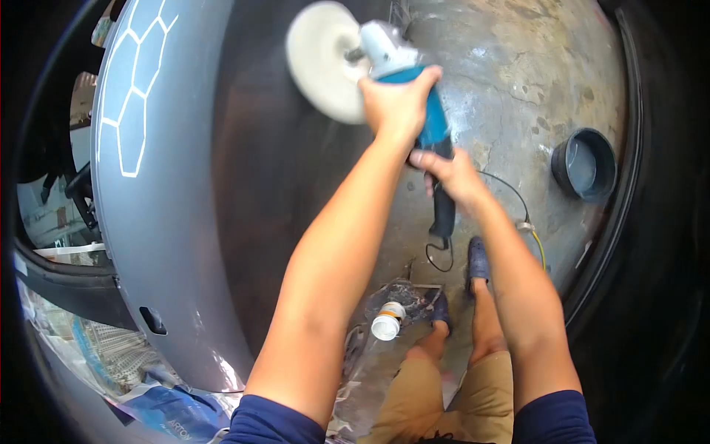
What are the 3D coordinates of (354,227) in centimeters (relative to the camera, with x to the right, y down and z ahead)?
(-0.9, 0.1, 24.5)

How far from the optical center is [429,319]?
3.433ft

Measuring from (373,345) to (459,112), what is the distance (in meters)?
1.305

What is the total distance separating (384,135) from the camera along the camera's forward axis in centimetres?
26.4

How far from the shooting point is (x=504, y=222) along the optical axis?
283mm

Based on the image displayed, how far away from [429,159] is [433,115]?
0.067 metres

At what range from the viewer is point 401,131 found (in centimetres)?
25.8

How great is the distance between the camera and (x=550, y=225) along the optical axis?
76.6 cm

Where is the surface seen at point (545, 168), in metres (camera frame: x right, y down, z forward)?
(0.793, -0.251, 0.733)

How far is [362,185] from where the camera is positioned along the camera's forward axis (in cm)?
25.2

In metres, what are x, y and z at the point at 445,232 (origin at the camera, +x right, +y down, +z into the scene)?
(0.154, 0.011, 0.409)

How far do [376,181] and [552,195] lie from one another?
96.5 centimetres

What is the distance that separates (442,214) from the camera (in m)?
0.395

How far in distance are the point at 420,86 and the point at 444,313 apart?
3.285ft

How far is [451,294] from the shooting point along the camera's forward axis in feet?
3.411

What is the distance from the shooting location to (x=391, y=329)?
771 mm

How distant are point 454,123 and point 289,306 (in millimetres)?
952
